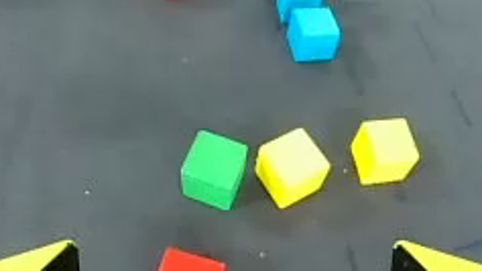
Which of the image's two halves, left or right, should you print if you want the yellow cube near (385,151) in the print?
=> Right
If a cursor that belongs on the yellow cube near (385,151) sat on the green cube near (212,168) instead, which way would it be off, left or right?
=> Left
